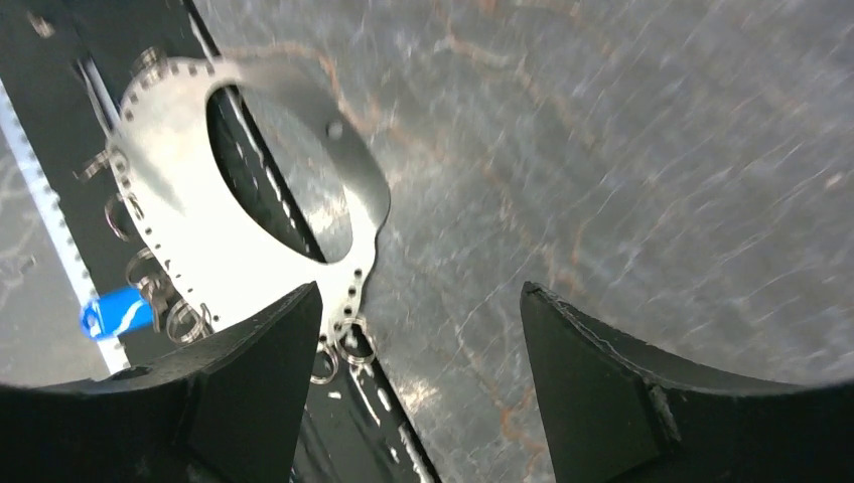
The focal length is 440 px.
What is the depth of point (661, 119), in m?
0.20
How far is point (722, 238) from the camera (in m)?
0.20
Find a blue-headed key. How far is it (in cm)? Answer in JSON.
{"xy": [115, 313], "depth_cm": 22.6}
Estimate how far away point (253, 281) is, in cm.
21.8
